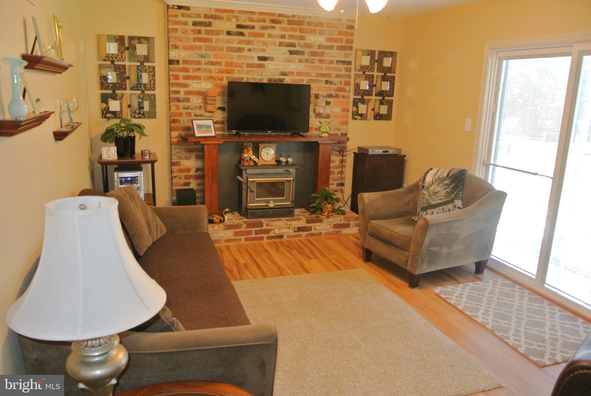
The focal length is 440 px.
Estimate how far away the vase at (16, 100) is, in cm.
205.0
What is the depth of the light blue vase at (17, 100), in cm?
205.0
